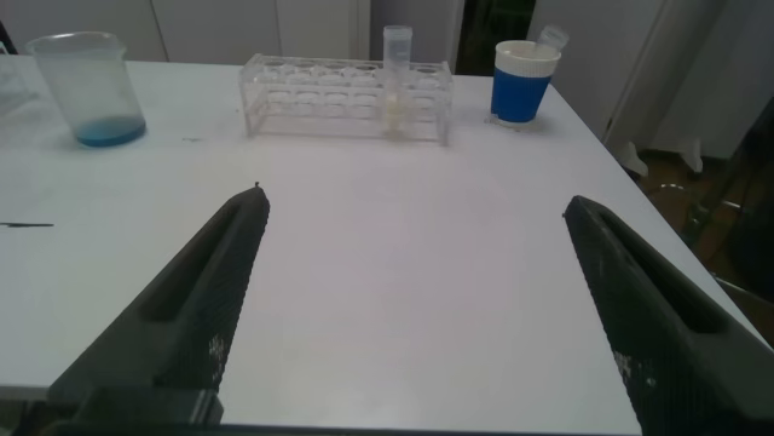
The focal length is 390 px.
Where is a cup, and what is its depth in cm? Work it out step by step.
Pixel: (525, 59)
Opposite edges: (521, 125), (529, 42)
Size in the image = sqrt((529 - 521)^2 + (125 - 42)^2) = 83 px
Actual size ≈ 10.4 cm
Distance = focal length * actual size / size in the image = 390 * 10.4 / 83 = 48.9 cm
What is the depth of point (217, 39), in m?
1.309
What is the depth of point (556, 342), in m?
0.261
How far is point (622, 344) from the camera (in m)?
0.090
